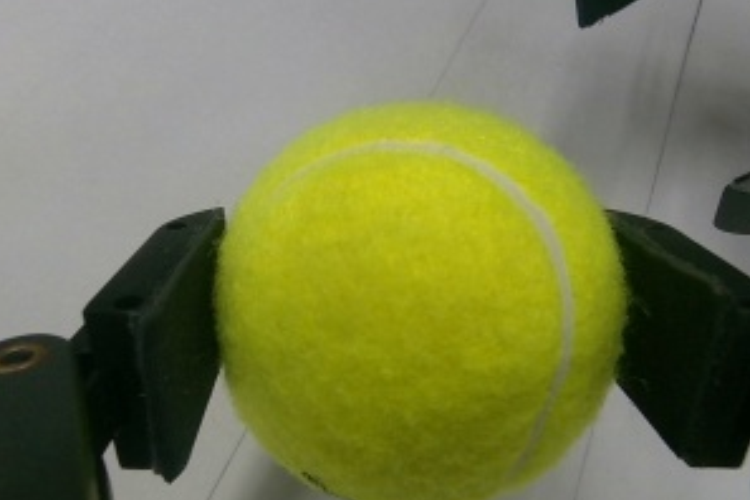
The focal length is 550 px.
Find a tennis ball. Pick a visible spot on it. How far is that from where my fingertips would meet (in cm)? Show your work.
Where the fingertips would meet: pixel (397, 271), depth ≈ 10.8 cm
Tennis ball: pixel (420, 296), depth ≈ 7.4 cm
Ahead = object depth − fingertip depth = 7.4 − 10.8 = -3.4 cm
Right of the fingertips ≈ 0.2 cm
Down from the fingertips ≈ 0.5 cm
Straight-line distance = √(ahead² + right² + down²) = √((-3.4)² + 0.2² + 0.5²) = 3.4 cm
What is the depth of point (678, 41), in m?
0.260
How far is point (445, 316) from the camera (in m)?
0.074
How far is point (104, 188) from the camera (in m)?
0.174
